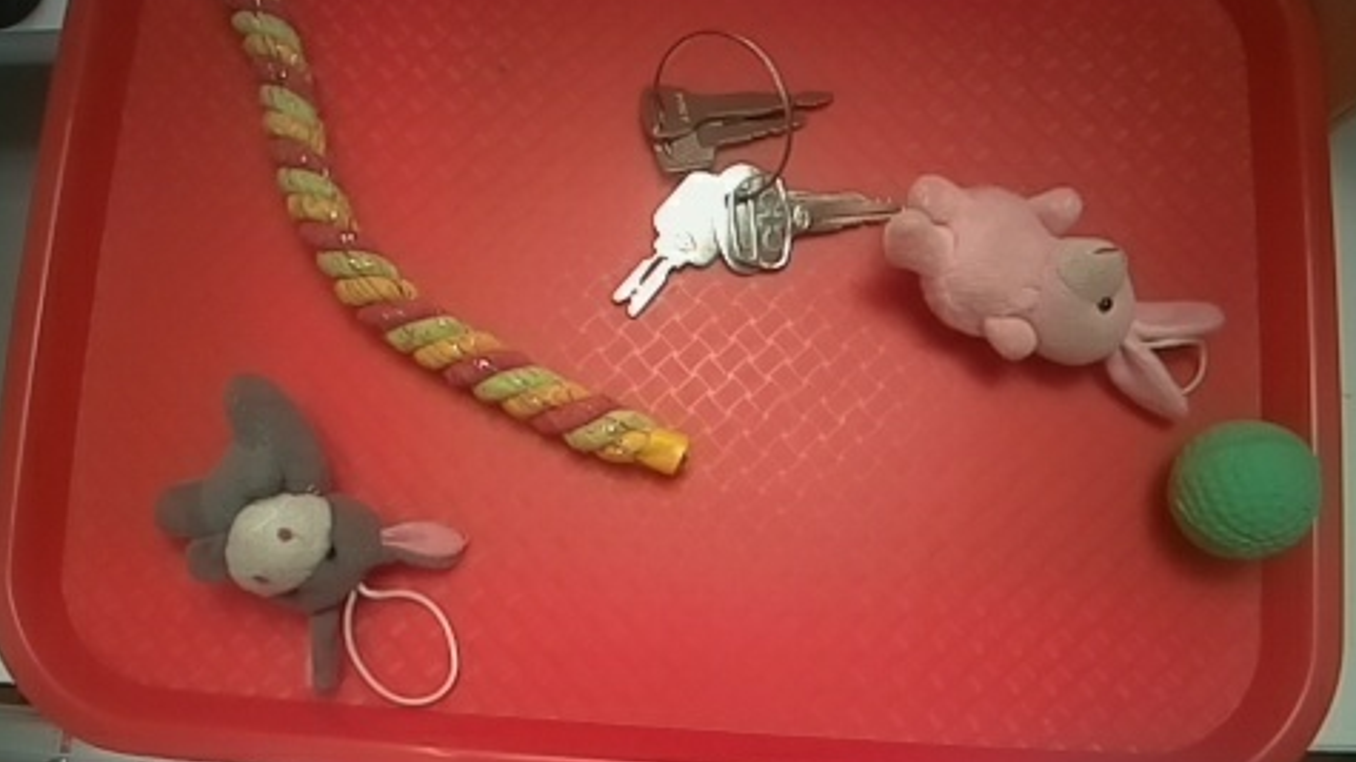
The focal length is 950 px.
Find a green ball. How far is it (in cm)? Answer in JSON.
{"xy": [1246, 489], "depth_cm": 26.4}
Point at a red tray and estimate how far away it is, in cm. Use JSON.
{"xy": [909, 646], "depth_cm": 28.7}
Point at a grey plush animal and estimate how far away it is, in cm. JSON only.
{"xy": [281, 520], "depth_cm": 25.7}
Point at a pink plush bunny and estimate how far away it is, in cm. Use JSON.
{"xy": [1023, 289], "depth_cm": 27.1}
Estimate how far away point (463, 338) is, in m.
0.285
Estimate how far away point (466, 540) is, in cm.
29.3
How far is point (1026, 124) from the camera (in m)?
0.302
